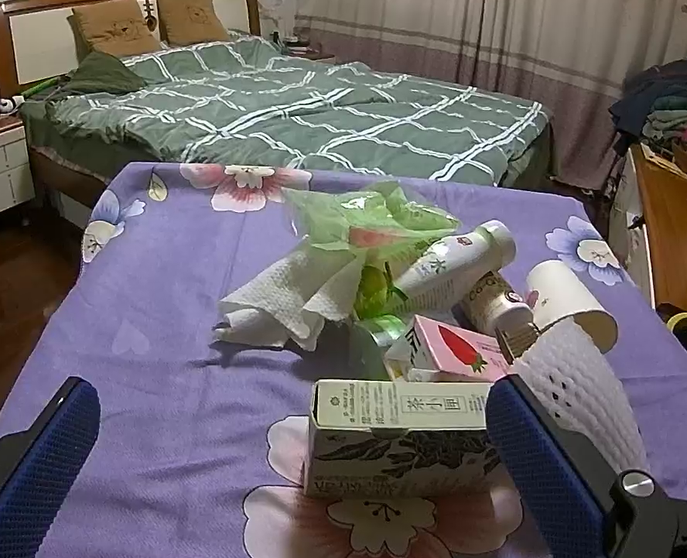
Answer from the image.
Question: I wonder if the paper towel at 292,305 is further away from the camera than the pink strawberry carton at 454,351. Return JSON.
Answer: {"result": true}

Question: I wonder if the paper cup at 570,301 is further away from the camera than the green tea carton at 400,440. Return JSON.
Answer: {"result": true}

Question: I wonder if the green plastic bag at 361,216 is further away from the camera than the purple flowered cloth at 152,363. Return JSON.
Answer: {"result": true}

Question: I wonder if the point at 638,241 is further away from the camera than the bed at 292,107. Return JSON.
Answer: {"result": false}

Question: I wonder if the point at 36,499 is further away from the camera than the point at 645,128. Return JSON.
Answer: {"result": false}

